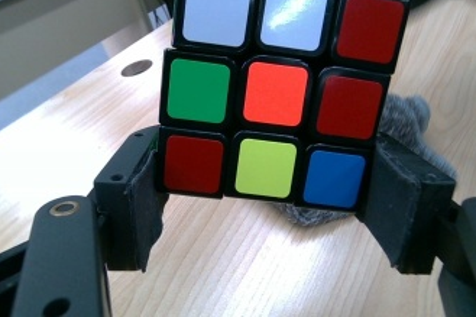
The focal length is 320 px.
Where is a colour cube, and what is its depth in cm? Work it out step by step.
Position in the image: (279, 87)
Edge pixels: (163, 73), (380, 108)
Size in pixels = √((380 − 163)² + (108 − 73)²) = 220 px
Real size ≈ 6.0 cm
Distance from the camera = focal length × real size ÷ size in pixels = 320 × 6.0 ÷ 220 = 8.7 cm
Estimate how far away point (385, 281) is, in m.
0.169
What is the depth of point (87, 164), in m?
0.312
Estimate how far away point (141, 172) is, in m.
0.078
